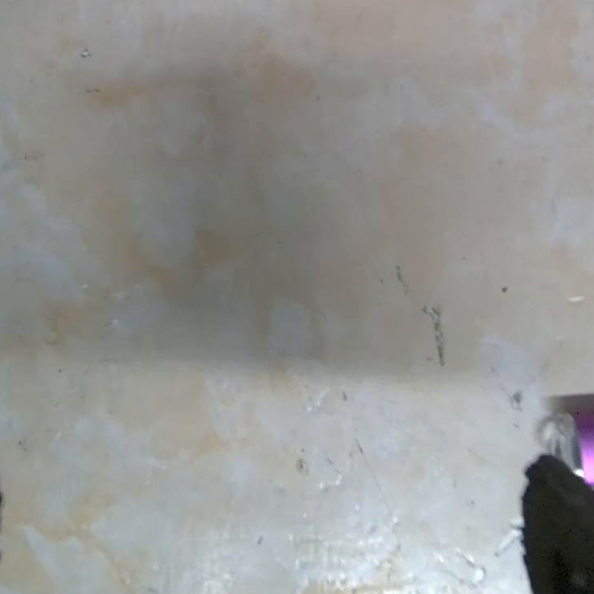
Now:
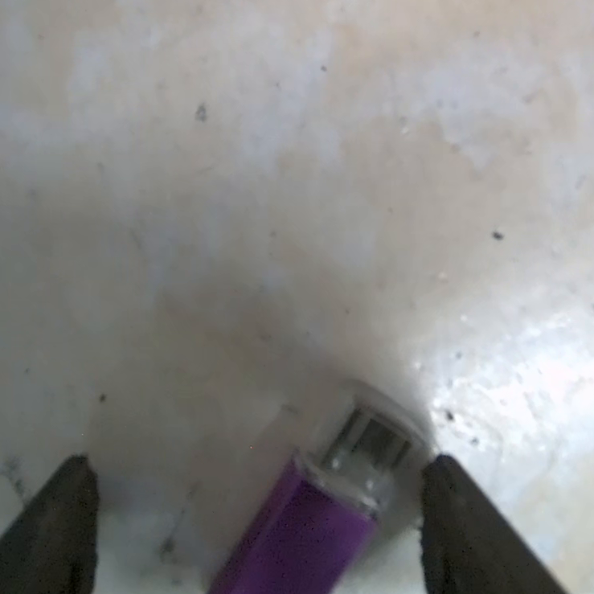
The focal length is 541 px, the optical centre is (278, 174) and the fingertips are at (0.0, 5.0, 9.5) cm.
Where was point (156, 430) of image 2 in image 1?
[532, 319]
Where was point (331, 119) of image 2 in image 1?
out of view
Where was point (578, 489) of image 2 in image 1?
out of view
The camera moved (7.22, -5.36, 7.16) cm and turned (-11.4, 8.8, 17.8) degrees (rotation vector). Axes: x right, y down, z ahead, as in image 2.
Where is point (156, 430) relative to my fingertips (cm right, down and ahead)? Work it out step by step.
Match in image 1: (532, 319)
Lens distortion: small
Without the rotation = (532, 319) rotated by (11.4, -8.8, -17.8) degrees = (447, 139)
Disparity in x = 447 - 156 = 291 px
Pixels from centre = 447 - 278 = 169 px
Depth = (focal length × move right - pixels from centre × move ahead) / disparity = (541 × 7.22 - 169 × 7.16) / 291 = (3906.02 - 1210.04) / 291 = 2695.98 / 291 = 9.3 cm
Right of the camera ≈ -2.1 cm
Down from the camera ≈ 4.1 cm
From the fingertips = (right, down, depth) - fingertips = (-2.1, 4.1, 9.3) - (0.0, 5.0, 9.5) = (-2.1, -0.9, -0.2) cm
Between the fingers? maybe
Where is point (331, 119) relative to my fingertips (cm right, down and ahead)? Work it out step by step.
Match in image 1: out of view, so can't triangulate
Depth by eye ≈ 8.7 cm
Right of the camera = (x - centre x) × depth / focal length = (331 - 278) × 8.7 / 541 = 0.9 cm
Down from the camera = (y - centre y) × depth / focal length = (119 - 174) × 8.7 / 541 = -0.9 cm
From the fingertips = (right, down, depth) - fingertips = (0.9, -0.9, 8.7) - (0.0, 5.0, 9.5) = (0.9, -5.9, -0.8) cm
Between the fingers? no
